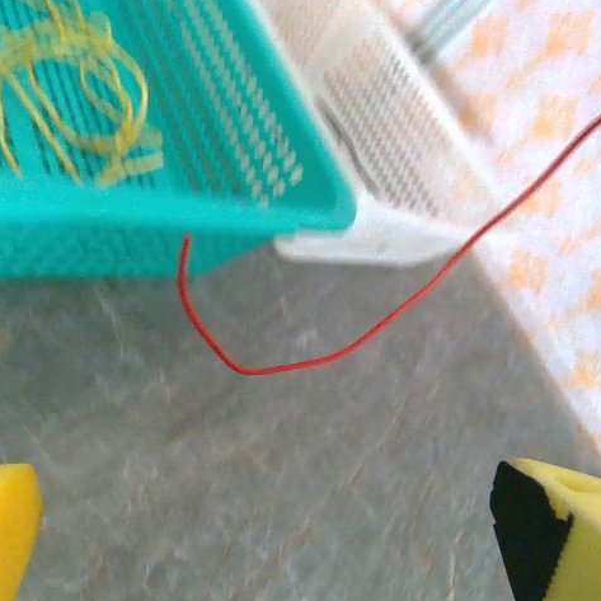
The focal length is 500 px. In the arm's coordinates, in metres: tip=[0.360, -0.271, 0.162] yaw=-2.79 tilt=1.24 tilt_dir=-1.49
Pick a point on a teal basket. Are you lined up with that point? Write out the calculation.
Teal basket: pixel (250, 174)
Going straight down, the gripper lands at: (25, 599)
Gap right in the image ≈ 0.051 m
Gap up in the image ≈ 0.229 m
Image right, in the arm's axes = (cos(yaw), sin(yaw)) = (cos(-2.79), sin(-2.79)) = (-0.939, -0.344)
Image up, in the arm's axes = (-sin(yaw), cos(yaw)) = (0.344, -0.939)
Move = gap right × image right + gap up × image up = 0.051 × (-0.939, -0.344) + 0.229 × (0.344, -0.939) = (0.031, -0.233) m
New position = tip + move = (0.360, -0.271) + (0.031, -0.233) = (0.391, -0.504) m
Distance to move = √(0.031² + (-0.233)²) = 0.235 m
Lined up (within 0.02 m)? 0.235 ≥ 0.02, so no
